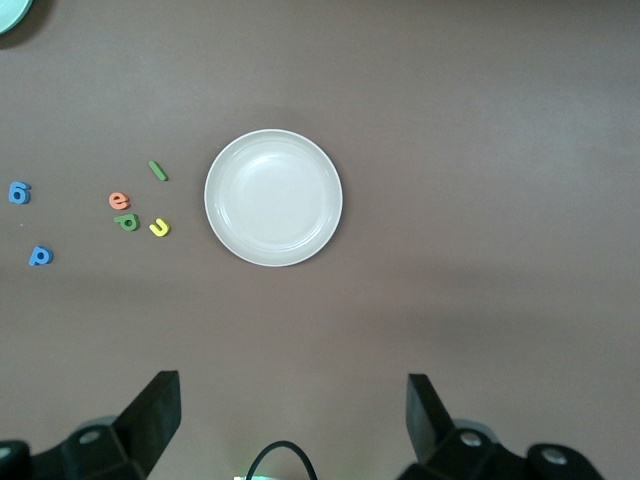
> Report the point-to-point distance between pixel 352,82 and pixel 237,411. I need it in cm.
55.7 centimeters
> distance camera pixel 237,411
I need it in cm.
65.2 centimeters
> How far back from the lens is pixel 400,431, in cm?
66.0 centimeters
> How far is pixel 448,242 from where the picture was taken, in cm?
59.7 centimeters
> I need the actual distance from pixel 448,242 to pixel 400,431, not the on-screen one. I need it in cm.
33.6 centimeters
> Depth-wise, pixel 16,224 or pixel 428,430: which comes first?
pixel 428,430
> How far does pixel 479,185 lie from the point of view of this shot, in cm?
58.1 centimeters
